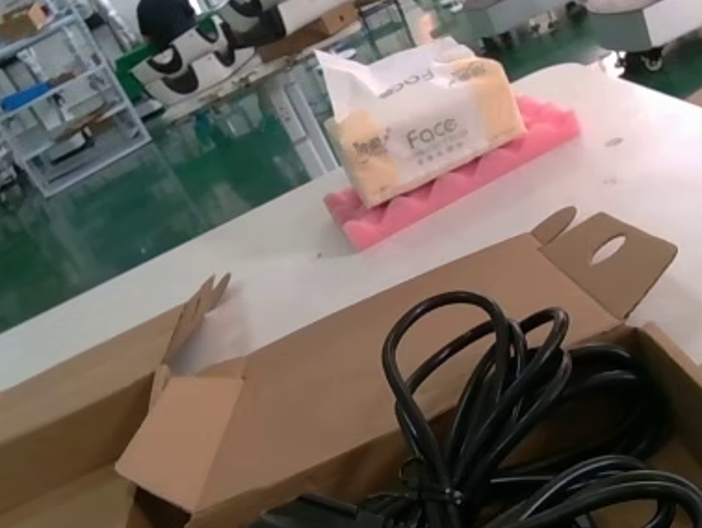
The point at (587,95) appears at a camera distance of 71.6 cm.
The point at (487,8) and the point at (62,458) differ in depth, and the closer of them is the point at (62,458).
Looking at the point at (485,10) and the point at (93,4), the one further back is the point at (93,4).
The point at (19,486) lies at roughly 53.5 cm from the camera.
Measured from the camera, the point at (691,177) is 49.4 cm away.
The point at (62,458) lies at a distance from the point at (487,8) of about 327.7 cm.
